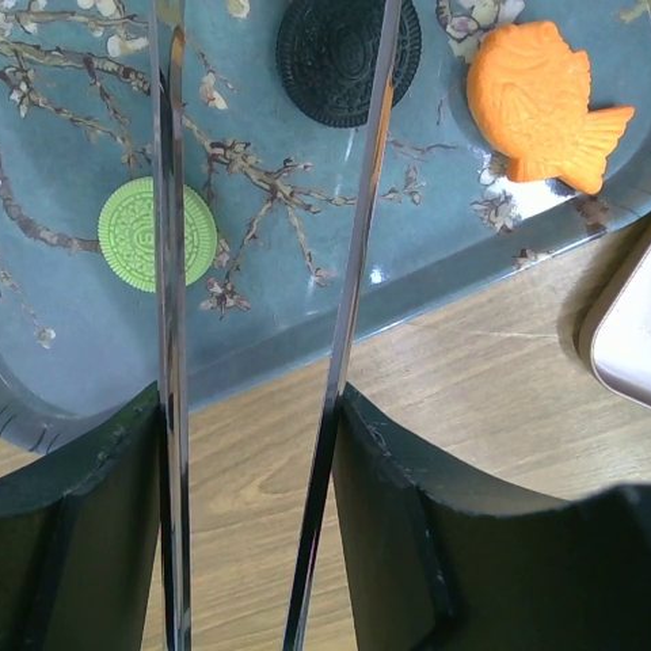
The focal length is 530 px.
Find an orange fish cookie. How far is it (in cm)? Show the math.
Position in the image: (543, 102)
Opposite edges: (483, 39), (602, 179)
Apparent size = sqrt((602 - 483)**2 + (179 - 39)**2) = 184 px
True size ~ 6.2 cm
Depth = focal length * true size / apparent size = 530 * 6.2 / 184 = 17.9 cm
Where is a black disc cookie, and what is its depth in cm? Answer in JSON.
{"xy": [339, 48], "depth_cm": 17.1}
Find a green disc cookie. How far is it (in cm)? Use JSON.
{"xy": [128, 236], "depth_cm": 20.4}
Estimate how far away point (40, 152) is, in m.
0.204
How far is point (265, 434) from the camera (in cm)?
24.4
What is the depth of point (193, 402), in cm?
22.4
